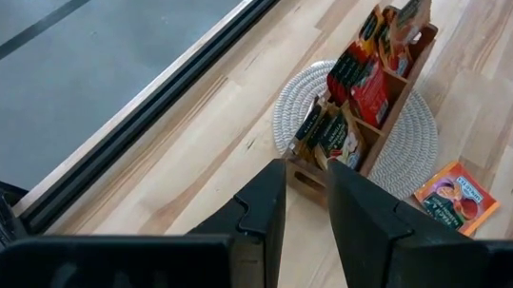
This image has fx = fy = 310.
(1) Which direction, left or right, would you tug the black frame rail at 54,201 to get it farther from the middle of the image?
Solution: left
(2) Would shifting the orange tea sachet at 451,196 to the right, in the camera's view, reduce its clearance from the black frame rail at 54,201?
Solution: no
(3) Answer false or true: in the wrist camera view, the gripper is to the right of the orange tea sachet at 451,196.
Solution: false
